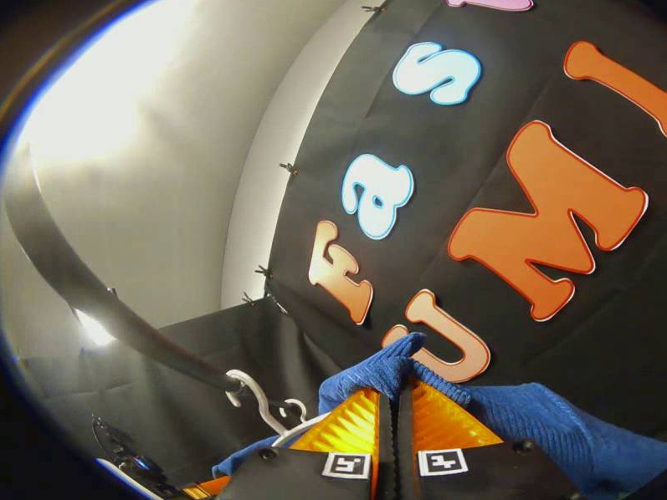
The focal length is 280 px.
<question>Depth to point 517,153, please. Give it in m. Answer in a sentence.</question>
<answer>Seen from the camera, point 517,153 lies at a depth of 0.400 meters.</answer>
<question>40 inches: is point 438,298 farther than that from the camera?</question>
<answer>no</answer>
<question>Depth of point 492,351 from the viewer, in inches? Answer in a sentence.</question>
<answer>Point 492,351 is at a depth of 19.8 inches.</answer>
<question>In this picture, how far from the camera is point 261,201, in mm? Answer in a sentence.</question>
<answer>In this image, the depth of point 261,201 is roughly 1199 millimeters.</answer>
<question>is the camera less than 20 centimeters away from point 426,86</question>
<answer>no</answer>
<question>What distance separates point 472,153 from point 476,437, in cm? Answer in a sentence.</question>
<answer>The real-world distance between point 472,153 and point 476,437 is approximately 57.4 centimeters.</answer>
